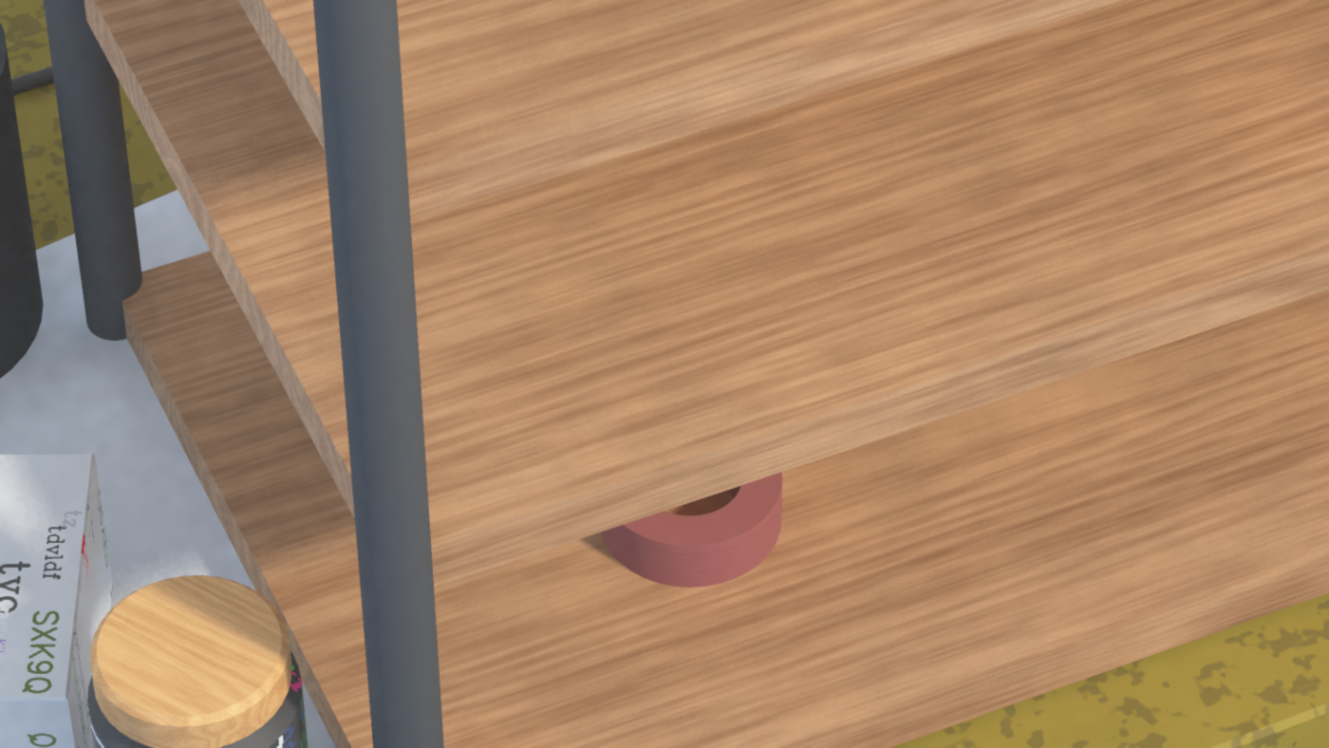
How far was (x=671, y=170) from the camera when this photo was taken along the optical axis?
4.556 ft

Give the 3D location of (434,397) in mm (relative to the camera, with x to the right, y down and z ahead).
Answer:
(-64, 6, 1326)

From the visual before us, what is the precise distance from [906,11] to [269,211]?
0.24 metres

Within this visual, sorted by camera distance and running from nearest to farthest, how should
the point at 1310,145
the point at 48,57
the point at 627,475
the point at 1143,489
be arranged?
the point at 627,475
the point at 1310,145
the point at 1143,489
the point at 48,57

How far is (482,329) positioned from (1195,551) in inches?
10.17

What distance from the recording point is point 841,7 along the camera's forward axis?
1.23 m

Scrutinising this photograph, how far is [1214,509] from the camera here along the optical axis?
1.48 m

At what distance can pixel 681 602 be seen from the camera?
4.785ft

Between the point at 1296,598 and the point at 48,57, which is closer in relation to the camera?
the point at 1296,598

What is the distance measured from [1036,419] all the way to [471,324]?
0.787ft

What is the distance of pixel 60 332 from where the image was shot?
1.56 m

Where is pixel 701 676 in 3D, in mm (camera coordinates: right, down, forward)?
(11, 91, 1438)

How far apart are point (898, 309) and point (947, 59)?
0.348 ft

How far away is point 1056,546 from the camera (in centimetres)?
147.3

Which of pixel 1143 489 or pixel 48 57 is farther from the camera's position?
pixel 48 57

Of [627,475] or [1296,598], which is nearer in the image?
[627,475]

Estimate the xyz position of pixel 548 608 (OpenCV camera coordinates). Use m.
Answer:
(-0.035, 0.072, 1.457)

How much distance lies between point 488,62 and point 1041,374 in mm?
217

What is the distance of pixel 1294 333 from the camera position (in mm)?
1536

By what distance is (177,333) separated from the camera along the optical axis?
5.051ft

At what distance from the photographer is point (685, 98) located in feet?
3.98

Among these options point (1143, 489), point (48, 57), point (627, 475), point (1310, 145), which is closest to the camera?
point (627, 475)

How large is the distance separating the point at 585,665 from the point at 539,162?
0.28m
